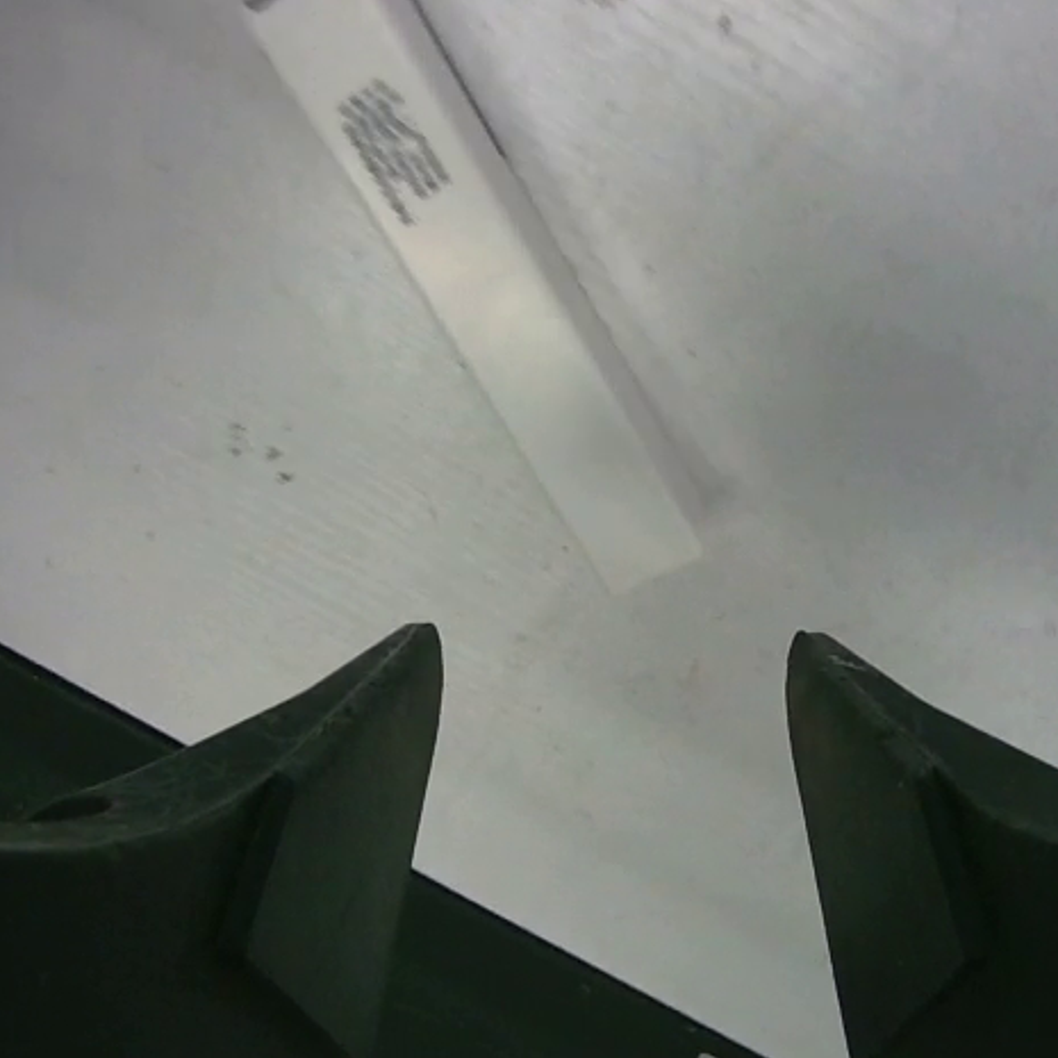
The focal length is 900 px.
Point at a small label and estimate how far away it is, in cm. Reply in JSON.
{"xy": [397, 155], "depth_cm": 19.0}
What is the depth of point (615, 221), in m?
0.213
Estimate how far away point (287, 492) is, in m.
0.257
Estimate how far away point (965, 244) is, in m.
0.204
